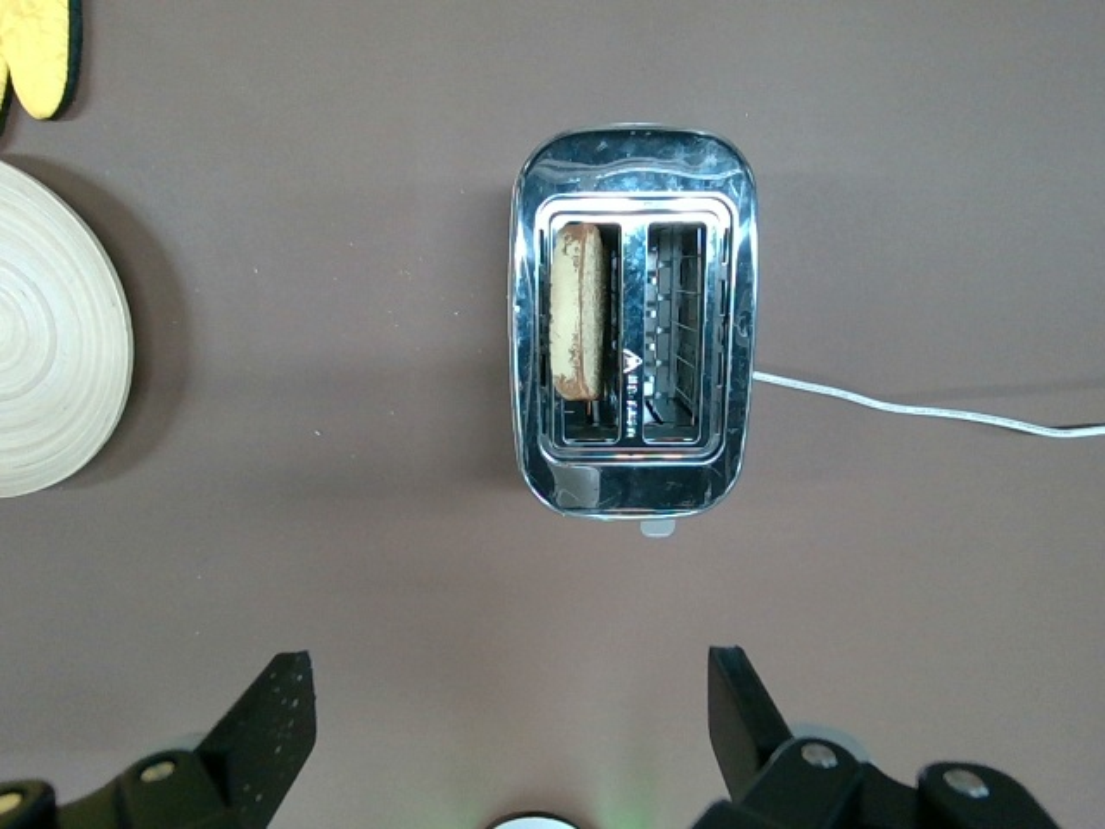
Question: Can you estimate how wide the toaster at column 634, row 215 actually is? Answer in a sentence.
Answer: For the toaster at column 634, row 215, the width is 15 centimetres.

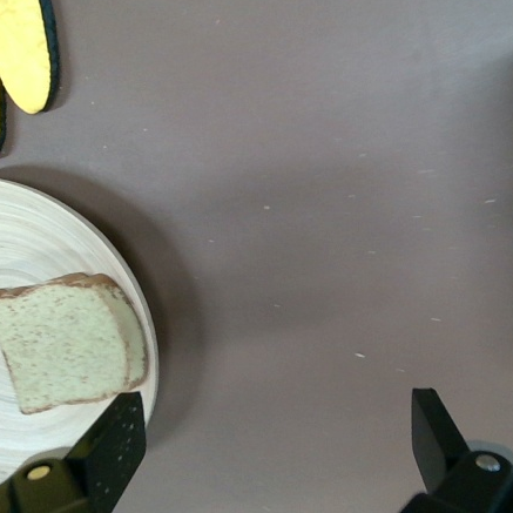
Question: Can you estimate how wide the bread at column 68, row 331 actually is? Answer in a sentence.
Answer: For the bread at column 68, row 331, the width is 12 centimetres.

